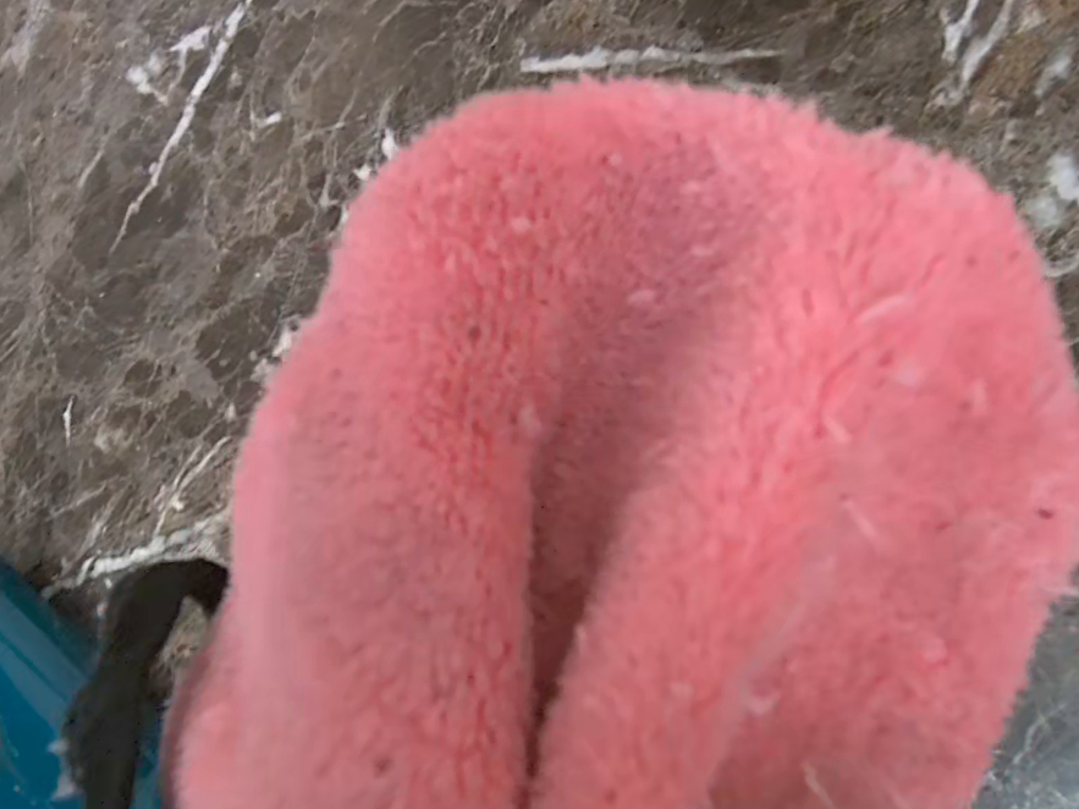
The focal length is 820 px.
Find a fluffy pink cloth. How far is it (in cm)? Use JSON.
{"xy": [750, 513], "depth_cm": 7.7}
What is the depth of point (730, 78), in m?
0.26
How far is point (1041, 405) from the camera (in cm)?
8.6
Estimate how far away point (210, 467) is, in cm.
31.3
